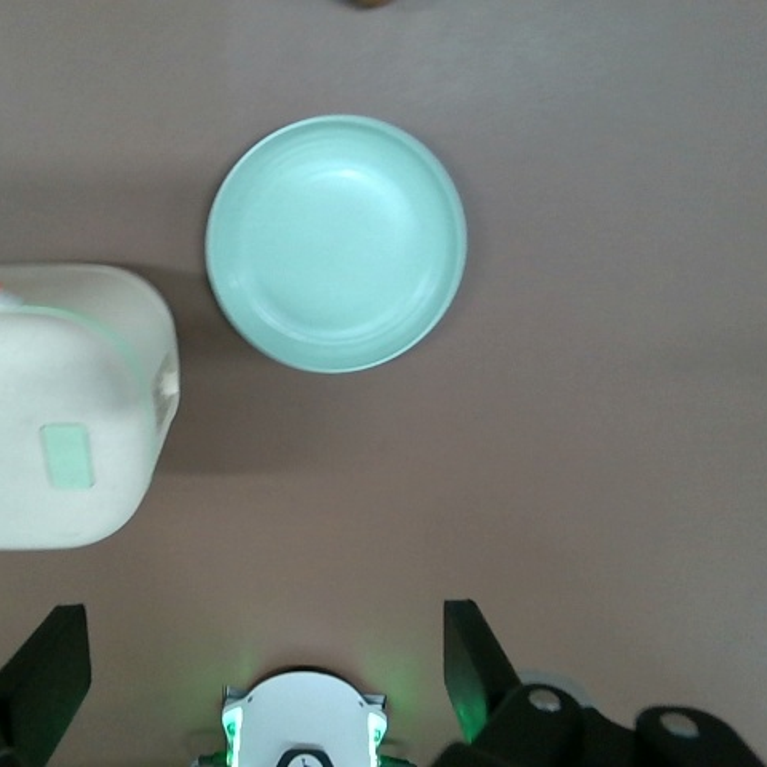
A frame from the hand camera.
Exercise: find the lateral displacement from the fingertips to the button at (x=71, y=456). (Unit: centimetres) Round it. Left: 13 centimetres.
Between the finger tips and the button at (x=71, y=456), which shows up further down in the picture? The finger tips.
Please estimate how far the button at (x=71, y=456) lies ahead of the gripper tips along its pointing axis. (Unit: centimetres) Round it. ~21 centimetres.
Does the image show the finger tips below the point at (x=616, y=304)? Yes.
